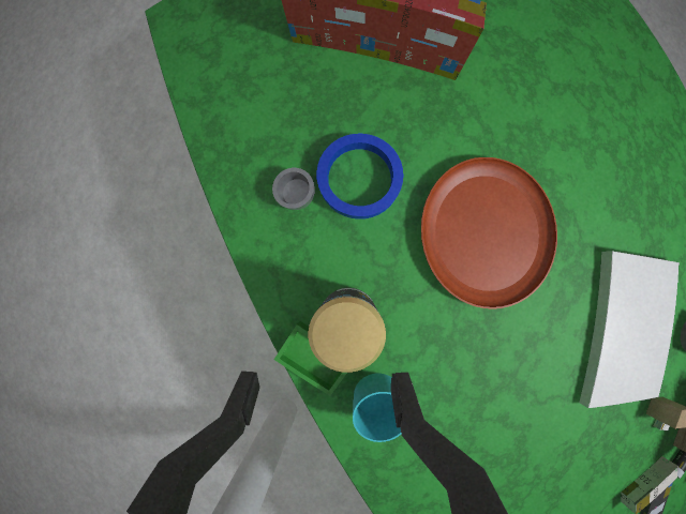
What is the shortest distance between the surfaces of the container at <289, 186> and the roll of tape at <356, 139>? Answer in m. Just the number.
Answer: 0.005
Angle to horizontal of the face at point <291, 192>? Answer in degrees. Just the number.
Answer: 0
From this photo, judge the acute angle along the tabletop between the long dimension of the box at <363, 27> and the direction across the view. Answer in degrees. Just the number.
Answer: 16
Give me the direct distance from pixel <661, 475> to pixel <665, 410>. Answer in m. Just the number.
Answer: 0.169
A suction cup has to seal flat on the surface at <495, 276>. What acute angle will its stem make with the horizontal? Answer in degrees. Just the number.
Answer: 90
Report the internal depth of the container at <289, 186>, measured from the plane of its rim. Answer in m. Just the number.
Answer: 0.026
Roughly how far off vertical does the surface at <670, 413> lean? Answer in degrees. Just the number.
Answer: 0
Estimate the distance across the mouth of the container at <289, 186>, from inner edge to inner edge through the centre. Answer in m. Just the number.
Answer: 0.038
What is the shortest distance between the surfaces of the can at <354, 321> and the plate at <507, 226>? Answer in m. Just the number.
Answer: 0.076
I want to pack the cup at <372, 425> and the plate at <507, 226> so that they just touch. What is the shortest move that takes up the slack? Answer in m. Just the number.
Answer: 0.123
